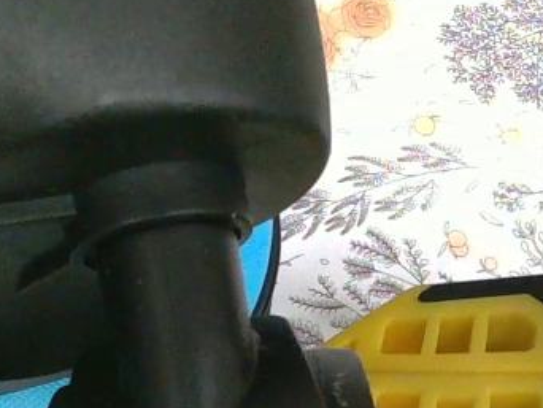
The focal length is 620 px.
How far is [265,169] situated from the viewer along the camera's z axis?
83 mm

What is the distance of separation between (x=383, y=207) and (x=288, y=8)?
9.25 inches

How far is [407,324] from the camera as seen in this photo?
0.495 feet

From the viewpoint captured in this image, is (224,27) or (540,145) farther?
(540,145)

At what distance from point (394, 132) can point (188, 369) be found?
0.267 meters

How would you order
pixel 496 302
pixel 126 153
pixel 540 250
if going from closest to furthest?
pixel 126 153
pixel 496 302
pixel 540 250

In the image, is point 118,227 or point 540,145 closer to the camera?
point 118,227

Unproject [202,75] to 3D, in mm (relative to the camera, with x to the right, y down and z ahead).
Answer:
(-8, -14, 67)

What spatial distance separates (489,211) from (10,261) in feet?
0.917

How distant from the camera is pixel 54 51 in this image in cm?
6.2

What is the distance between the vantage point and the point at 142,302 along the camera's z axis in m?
0.070

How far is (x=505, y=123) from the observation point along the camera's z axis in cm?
33.6

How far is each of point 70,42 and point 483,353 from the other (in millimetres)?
111

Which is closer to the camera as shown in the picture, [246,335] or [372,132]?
[246,335]

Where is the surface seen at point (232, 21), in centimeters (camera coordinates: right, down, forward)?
(-0.4, -2.0, 7.1)

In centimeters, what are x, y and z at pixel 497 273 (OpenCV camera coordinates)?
(11.0, 3.5, 30.8)

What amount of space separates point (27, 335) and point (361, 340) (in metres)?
0.083

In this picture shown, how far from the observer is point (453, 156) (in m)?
0.324

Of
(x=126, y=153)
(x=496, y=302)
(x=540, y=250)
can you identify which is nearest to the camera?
(x=126, y=153)

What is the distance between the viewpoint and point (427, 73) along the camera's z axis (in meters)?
0.335

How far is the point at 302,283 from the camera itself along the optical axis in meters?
0.286

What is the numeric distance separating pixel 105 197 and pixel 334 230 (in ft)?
0.762

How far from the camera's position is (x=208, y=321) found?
7.0 cm
